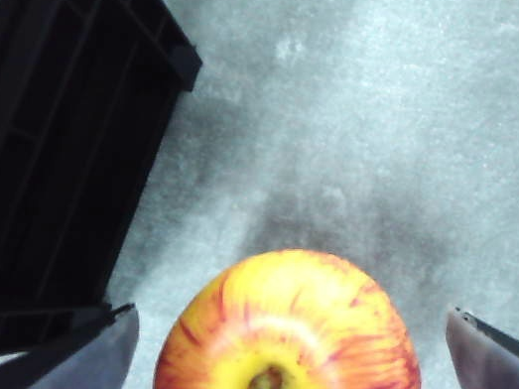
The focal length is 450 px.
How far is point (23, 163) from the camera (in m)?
0.114
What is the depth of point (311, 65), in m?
0.182
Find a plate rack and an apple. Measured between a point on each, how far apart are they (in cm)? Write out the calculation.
Plate rack: pixel (62, 162), depth ~ 13.2 cm
Apple: pixel (287, 363), depth ~ 10.5 cm
Difference across the image ~ 8.4 cm
Depth difference = 13.2 - 10.5 = 2.7 cm
Total distance = sqrt(difference across the image**2 + depth difference**2) = sqrt(8.4**2 + 2.7**2) = 8.8 cm
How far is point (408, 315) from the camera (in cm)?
16.4
